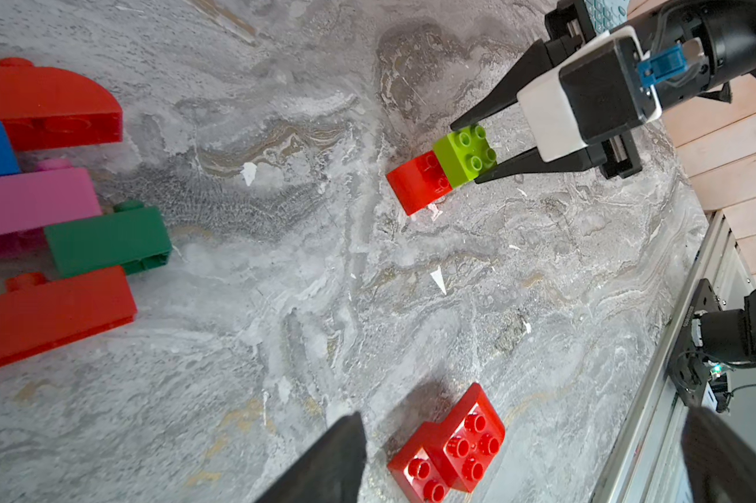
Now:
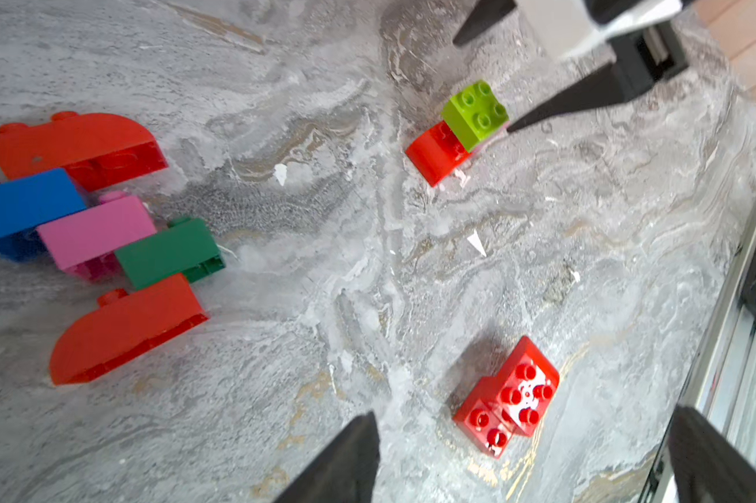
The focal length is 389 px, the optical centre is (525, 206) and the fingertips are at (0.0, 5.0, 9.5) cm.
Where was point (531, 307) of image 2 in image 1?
[482, 353]
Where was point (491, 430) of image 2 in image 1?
[429, 482]
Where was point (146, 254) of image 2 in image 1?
[84, 238]
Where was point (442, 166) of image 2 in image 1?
[421, 196]
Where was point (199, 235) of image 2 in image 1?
[152, 226]
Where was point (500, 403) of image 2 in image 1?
[445, 453]
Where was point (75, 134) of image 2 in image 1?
[23, 86]
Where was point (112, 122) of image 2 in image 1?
[71, 82]
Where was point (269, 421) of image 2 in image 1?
[181, 451]
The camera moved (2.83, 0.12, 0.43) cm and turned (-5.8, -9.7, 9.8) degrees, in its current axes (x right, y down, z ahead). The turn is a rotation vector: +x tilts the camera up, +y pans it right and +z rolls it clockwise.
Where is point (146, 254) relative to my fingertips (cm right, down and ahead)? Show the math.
Match in image 1: (84, 238)
Lens distortion: small
Corrected for the turn = (84, 238) rotated by (5.8, 9.7, -9.8) degrees = (221, 255)
Parallax in x = 221 - 146 = 75 px
Pixels from centre = 221 - 525 = -304 px
Depth = (focal length * move right - pixels from centre * move ahead) / parallax = (389 * 2.83 - (-304) * 0.43) / 75 = (1100.87 - (-130.72)) / 75 = 1231.59 / 75 = 16.4 cm
Right of the camera = (x - centre x) * depth / focal length = (146 - 525) * 16.4 / 389 = -16.0 cm
Down from the camera = (y - centre y) * depth / focal length = (254 - 206) * 16.4 / 389 = 2.0 cm
Offset = (right, down, depth) - fingertips = (-16.0, 2.0, 16.4) - (0.0, 5.0, 9.5) = (-16.0, -3.0, 6.9) cm
Between the fingers? no
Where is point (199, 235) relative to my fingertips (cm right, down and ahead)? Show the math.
Match in image 1: (152, 226)
Lens distortion: small
Corrected for the turn = (152, 226) rotated by (5.8, 9.7, -9.8) degrees = (268, 236)
Parallax in x = 268 - 199 = 69 px
Pixels from centre = 268 - 525 = -257 px
Depth = (focal length * move right - pixels from centre * move ahead) / parallax = (389 * 2.83 - (-257) * 0.43) / 69 = (1100.87 - (-110.51)) / 69 = 1211.38 / 69 = 17.6 cm
Right of the camera = (x - centre x) * depth / focal length = (199 - 525) * 17.6 / 389 = -14.7 cm
Down from the camera = (y - centre y) * depth / focal length = (235 - 206) * 17.6 / 389 = 1.3 cm
Offset = (right, down, depth) - fingertips = (-14.7, 1.3, 17.6) - (0.0, 5.0, 9.5) = (-14.7, -3.7, 8.1) cm
Between the fingers? no
